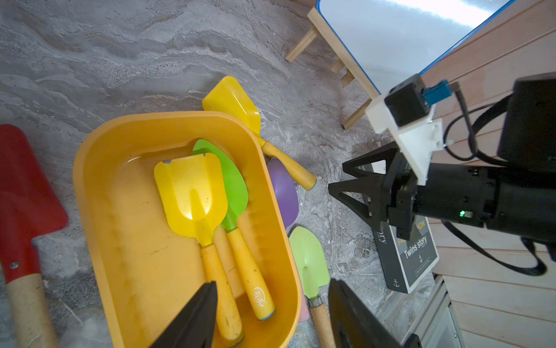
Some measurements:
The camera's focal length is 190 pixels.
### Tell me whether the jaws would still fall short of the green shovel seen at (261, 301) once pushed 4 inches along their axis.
nope

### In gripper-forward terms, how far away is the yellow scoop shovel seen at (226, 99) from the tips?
8.6 inches

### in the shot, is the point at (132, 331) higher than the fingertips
nope

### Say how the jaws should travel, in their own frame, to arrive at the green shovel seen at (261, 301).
left: 0.5 inches, down: 5.1 inches, forward: 3.0 inches

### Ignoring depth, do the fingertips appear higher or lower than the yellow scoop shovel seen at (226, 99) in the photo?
lower

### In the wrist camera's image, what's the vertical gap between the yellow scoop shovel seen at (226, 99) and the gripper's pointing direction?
up: 2.3 inches

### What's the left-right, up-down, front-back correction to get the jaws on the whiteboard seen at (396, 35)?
right: 7.8 inches, up: 5.4 inches, forward: 12.2 inches

